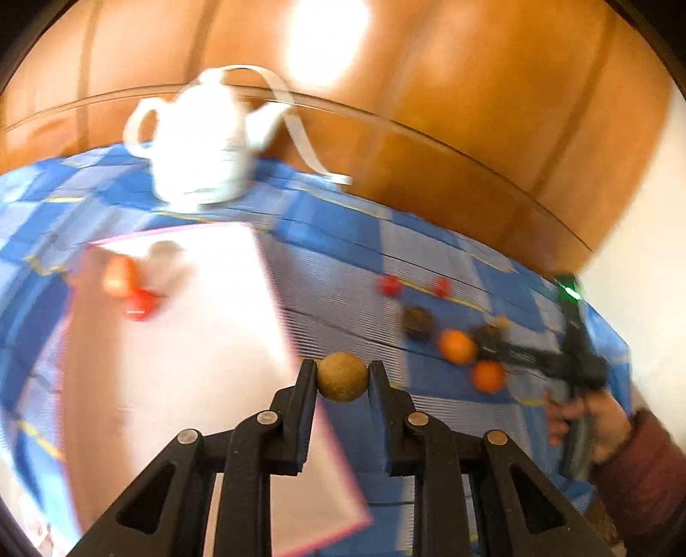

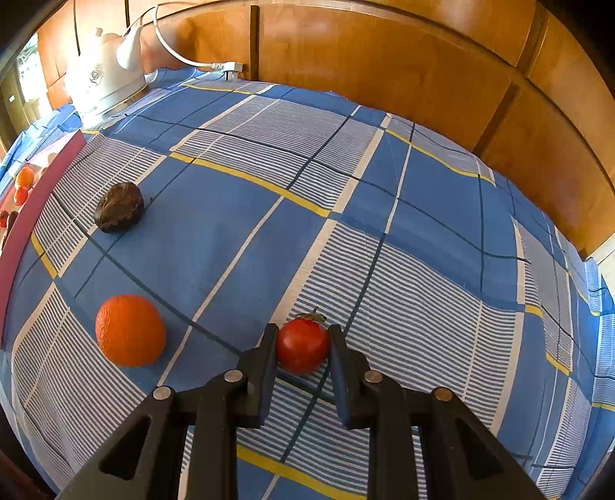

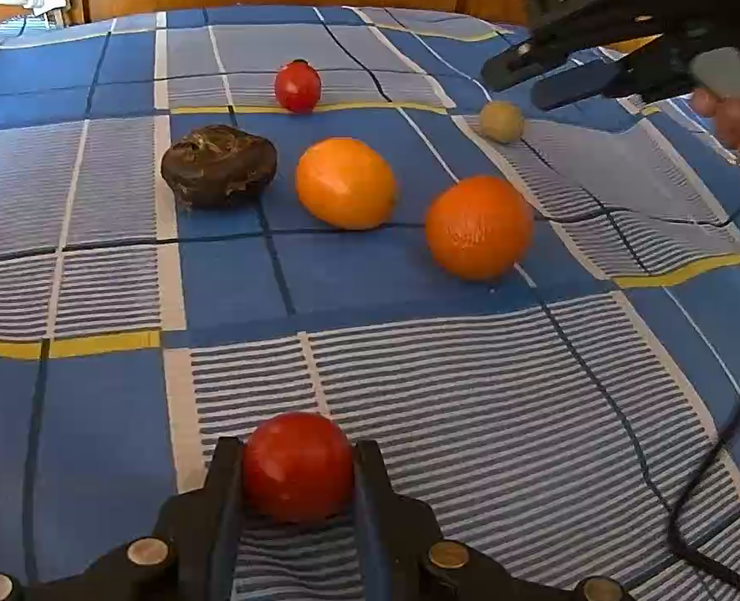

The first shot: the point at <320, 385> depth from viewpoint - 11 cm.
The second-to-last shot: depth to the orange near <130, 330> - 8 cm.
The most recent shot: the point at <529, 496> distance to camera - 13 cm.
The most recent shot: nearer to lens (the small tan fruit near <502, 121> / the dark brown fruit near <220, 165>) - The dark brown fruit.
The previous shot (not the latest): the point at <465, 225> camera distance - 18 cm.
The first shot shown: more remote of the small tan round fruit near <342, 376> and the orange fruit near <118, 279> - The orange fruit.
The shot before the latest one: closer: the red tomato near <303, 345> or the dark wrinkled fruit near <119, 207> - The red tomato.
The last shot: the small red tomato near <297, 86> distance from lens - 26 cm.
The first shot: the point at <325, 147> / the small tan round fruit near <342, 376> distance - 47 cm.
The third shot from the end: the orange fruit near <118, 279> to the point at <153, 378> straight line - 10 cm.
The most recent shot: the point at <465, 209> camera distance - 18 cm.
